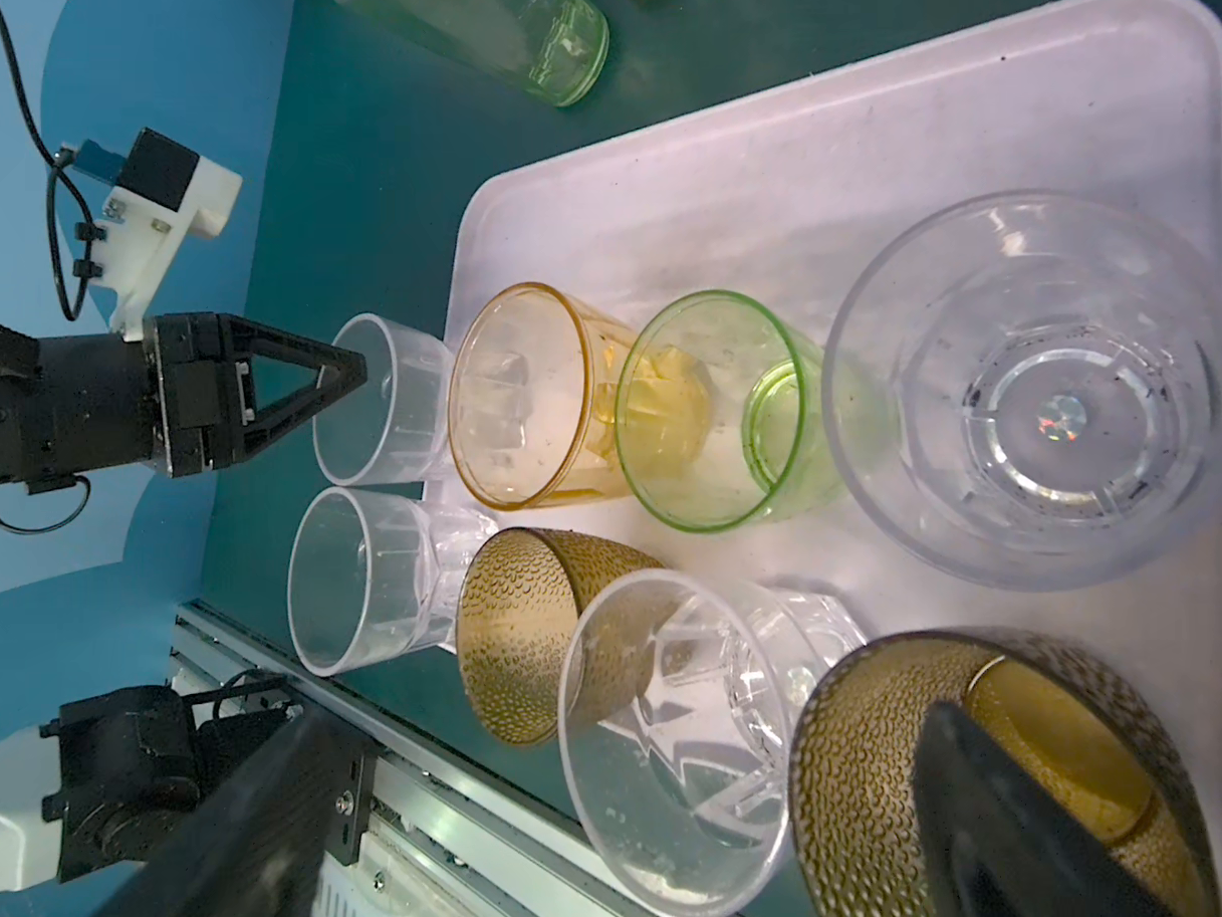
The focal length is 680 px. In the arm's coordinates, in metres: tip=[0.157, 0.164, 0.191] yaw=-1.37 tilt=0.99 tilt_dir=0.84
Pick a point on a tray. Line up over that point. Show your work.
Tray: pixel (760, 195)
Spot straight below the gripper: (855, 669)
Offset right in the picture ≈ -0.066 m
Offset up in the picture ≈ 0.173 m
Picture right, in the arm's axes = (cos(yaw), sin(yaw)) = (cos(-1.37), sin(-1.37)) = (0.199, -0.980)
Picture up, in the arm's axes = (-sin(yaw), cos(yaw)) = (0.980, 0.199)
Move = offset right · picture right + offset up · picture up = -0.066 · (0.199, -0.980) + 0.173 · (0.980, 0.199) = (0.156, 0.099) m
New position = tip + move = (0.157, 0.164) + (0.156, 0.099) = (0.313, 0.263) m
Distance to move = √(0.156² + 0.099²) = 0.185 m
Already lined up (within 0.02 m)? 0.185 ≥ 0.02, so no
